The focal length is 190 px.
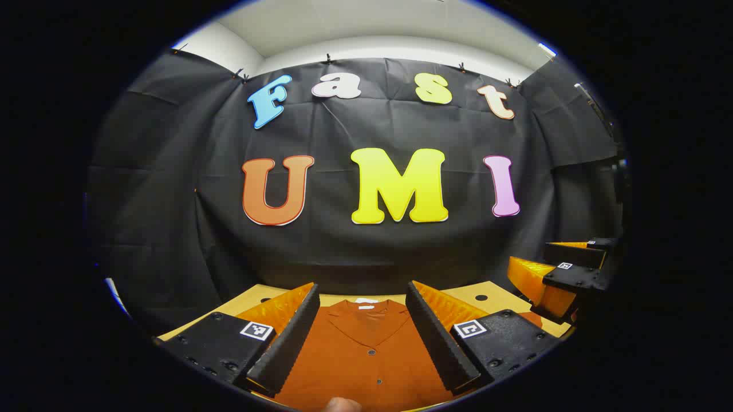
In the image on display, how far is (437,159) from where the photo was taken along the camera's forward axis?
2.012 ft

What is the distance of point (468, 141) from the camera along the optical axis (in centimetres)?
62.0

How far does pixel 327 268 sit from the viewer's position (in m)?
0.631

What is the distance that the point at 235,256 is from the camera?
0.622m

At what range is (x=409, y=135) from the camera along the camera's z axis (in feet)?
2.032

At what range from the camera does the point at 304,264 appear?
0.628 m

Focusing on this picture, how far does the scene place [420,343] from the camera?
31.2 centimetres

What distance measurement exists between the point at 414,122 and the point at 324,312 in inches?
33.04

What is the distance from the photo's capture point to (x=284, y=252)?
0.621m

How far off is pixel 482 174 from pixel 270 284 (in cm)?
102.9

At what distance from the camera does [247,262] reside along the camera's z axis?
0.636 metres

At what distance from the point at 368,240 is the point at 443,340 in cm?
55.7

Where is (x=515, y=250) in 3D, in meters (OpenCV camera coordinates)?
(0.695, 0.211, 0.616)

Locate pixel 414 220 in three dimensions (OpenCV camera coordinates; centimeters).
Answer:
(17.2, 3.6, 60.9)

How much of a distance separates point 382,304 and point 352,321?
15.7 centimetres

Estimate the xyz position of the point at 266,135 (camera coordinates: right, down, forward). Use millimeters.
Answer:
(-414, -361, 631)

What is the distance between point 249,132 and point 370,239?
0.736 metres

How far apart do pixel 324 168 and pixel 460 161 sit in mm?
516
